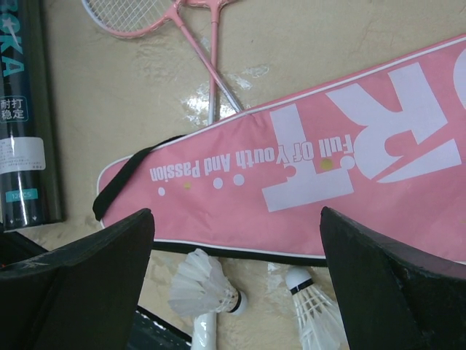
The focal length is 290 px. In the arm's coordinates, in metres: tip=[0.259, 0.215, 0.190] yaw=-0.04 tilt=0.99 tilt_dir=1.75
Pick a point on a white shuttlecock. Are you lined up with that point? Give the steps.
White shuttlecock: at (201, 289)
Where the gripper would land if it went straight down: (281, 208)
Offset right in the image ~ -0.074 m
Offset up in the image ~ -0.079 m
Image right, in the arm's axes = (cos(yaw), sin(yaw)) = (cos(-0.04), sin(-0.04)) = (0.999, -0.040)
Image up, in the arm's axes = (-sin(yaw), cos(yaw)) = (0.040, 0.999)
Move = offset right * image right + offset up * image up = -0.074 * (0.999, -0.040) + (-0.079) * (0.040, 0.999) = (-0.077, -0.076) m
Target = tip + move = (0.259, 0.215) + (-0.077, -0.076) = (0.182, 0.139) m
Distance to move = sqrt((-0.077)**2 + (-0.076)**2) = 0.108 m
Lined up (within 0.02 m)? 0.108 >= 0.02, so no
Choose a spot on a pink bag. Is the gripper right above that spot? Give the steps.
Pink bag: at (368, 145)
Where the gripper would land if it went straight down: (281, 208)
Offset right in the image ~ 0.080 m
Offset up in the image ~ 0.057 m
Image right, in the arm's axes = (cos(yaw), sin(yaw)) = (cos(-0.04), sin(-0.04)) = (0.999, -0.040)
Image up, in the arm's axes = (-sin(yaw), cos(yaw)) = (0.040, 0.999)
Move = offset right * image right + offset up * image up = 0.080 * (0.999, -0.040) + 0.057 * (0.040, 0.999) = (0.082, 0.054) m
Target = tip + move = (0.259, 0.215) + (0.082, 0.054) = (0.341, 0.269) m
Distance to move = sqrt(0.082**2 + 0.054**2) = 0.098 m
Lined up (within 0.02 m)? 0.098 >= 0.02, so no
